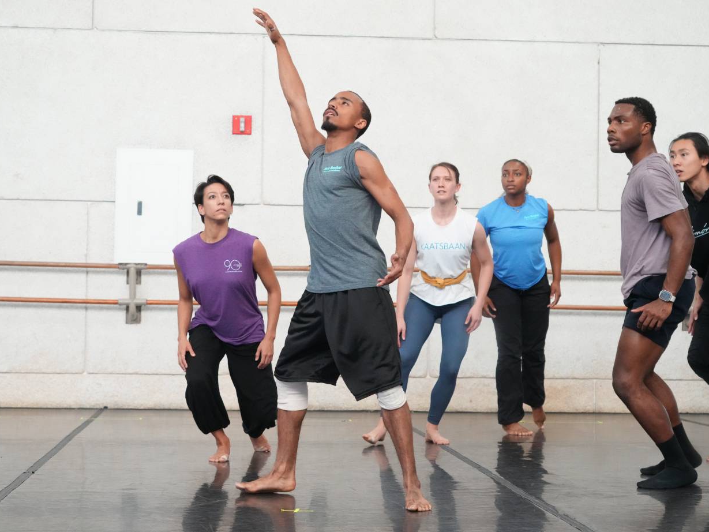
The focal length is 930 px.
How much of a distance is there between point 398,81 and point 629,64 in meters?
1.97

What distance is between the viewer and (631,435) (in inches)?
249

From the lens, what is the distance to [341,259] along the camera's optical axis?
3.81 m

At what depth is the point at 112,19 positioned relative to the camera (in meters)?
7.56

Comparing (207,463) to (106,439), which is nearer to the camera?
(207,463)

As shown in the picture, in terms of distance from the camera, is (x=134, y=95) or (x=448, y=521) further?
(x=134, y=95)

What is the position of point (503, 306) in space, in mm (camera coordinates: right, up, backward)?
(999, -272, -6199)

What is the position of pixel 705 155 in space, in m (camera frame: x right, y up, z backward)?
(1.87, 0.59, -4.95)

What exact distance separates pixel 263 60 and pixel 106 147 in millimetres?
1464

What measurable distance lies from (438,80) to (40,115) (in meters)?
3.28

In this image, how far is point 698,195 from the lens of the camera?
16.5ft

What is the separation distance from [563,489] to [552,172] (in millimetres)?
4053

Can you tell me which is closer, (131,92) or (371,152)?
(371,152)

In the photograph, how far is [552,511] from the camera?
370 centimetres

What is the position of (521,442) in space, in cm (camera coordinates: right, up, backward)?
(105, -111, -586)

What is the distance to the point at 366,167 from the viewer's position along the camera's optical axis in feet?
12.3

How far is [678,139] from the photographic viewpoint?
16.6ft

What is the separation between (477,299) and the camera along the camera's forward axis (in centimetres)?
570

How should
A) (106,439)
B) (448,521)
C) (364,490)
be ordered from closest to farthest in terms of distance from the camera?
1. (448,521)
2. (364,490)
3. (106,439)

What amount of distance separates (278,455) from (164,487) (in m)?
0.59

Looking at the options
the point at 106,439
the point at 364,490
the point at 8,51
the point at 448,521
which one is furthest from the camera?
the point at 8,51

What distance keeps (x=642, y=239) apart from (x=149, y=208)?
4.48 m

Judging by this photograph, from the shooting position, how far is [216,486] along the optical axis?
418cm
